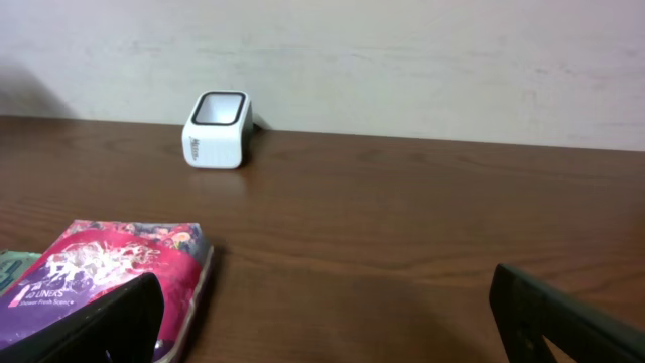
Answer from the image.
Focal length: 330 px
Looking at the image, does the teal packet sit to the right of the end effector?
no
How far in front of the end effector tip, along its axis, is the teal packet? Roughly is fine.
Around 152 mm forward.
